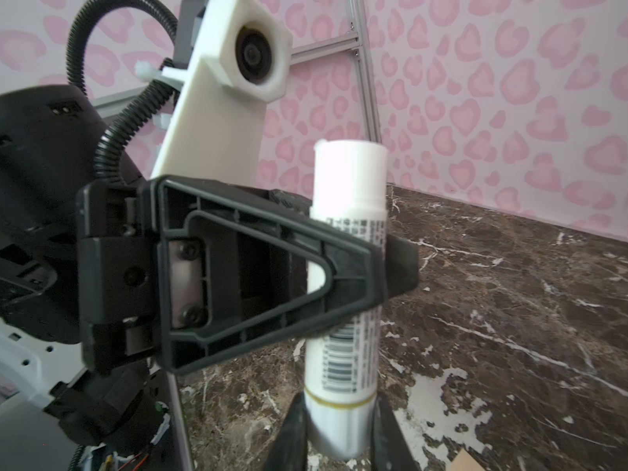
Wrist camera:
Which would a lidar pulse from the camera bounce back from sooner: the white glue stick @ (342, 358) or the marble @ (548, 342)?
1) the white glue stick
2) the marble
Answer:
1) the white glue stick
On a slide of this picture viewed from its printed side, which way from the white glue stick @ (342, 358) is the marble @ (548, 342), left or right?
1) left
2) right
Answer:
2) right
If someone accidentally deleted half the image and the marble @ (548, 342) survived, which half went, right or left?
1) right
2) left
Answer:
2) left
